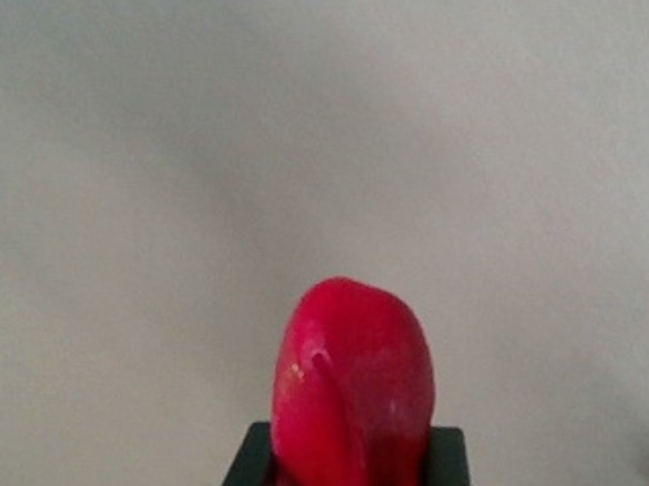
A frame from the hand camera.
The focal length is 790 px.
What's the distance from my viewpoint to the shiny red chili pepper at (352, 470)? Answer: Roughly 13.1 centimeters from the viewpoint.
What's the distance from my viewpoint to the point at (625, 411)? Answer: Roughly 28.2 centimeters from the viewpoint.
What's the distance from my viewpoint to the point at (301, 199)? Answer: Roughly 30.1 centimeters from the viewpoint.
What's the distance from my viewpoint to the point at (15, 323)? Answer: Roughly 35.3 centimeters from the viewpoint.
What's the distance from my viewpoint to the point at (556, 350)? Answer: Roughly 28.5 centimeters from the viewpoint.
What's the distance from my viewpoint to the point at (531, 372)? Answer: Roughly 28.9 centimeters from the viewpoint.
